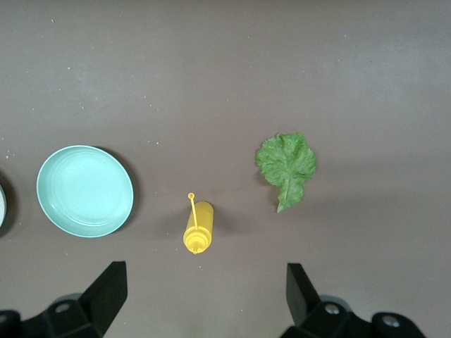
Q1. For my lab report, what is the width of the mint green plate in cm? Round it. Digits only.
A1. 20

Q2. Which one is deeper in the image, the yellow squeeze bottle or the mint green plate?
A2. mint green plate

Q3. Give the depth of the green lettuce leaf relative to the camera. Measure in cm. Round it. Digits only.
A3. 57

